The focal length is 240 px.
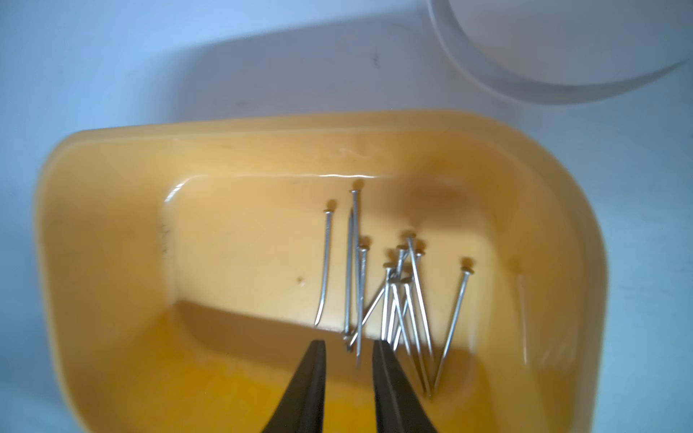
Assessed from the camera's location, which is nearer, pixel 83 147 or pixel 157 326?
pixel 83 147

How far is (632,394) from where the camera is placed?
122 mm

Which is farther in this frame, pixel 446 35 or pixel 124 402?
pixel 124 402

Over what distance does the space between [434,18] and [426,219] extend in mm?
96

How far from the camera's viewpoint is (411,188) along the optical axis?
0.439ft

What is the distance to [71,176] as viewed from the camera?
0.406 feet

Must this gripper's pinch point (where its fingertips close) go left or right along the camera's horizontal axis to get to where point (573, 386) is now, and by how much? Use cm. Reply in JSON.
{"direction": "right", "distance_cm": 6.7}

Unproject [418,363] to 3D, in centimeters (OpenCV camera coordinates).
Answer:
(4.3, 8.4, 14.6)

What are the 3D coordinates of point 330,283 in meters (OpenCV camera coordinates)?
(-0.010, 0.041, 0.154)

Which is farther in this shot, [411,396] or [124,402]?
[124,402]

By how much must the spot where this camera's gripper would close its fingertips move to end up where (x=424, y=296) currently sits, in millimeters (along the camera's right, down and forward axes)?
(44, -7, 44)

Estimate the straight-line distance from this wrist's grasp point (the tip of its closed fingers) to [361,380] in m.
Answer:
0.080

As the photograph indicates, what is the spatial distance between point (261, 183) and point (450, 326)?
13.9 centimetres

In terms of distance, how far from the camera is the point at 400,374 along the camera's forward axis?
7.5cm

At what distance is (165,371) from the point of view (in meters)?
0.169

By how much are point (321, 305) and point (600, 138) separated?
167 mm

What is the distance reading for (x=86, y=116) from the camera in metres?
0.196

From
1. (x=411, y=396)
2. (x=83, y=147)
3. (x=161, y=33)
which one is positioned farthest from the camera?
(x=161, y=33)

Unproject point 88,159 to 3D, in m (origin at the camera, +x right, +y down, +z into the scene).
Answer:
(-0.129, -0.025, 0.121)

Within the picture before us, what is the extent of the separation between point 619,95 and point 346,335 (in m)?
0.180

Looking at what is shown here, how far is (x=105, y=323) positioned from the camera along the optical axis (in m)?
0.150

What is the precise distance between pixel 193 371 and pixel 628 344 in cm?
26.0

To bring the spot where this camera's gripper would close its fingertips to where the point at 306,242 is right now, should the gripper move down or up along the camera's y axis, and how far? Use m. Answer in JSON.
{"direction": "up", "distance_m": 0.034}

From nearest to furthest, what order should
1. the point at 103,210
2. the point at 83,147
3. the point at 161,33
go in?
the point at 83,147 < the point at 103,210 < the point at 161,33

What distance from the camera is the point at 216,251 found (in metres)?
0.174

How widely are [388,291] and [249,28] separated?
0.174m

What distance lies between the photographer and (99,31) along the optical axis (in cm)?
18.3
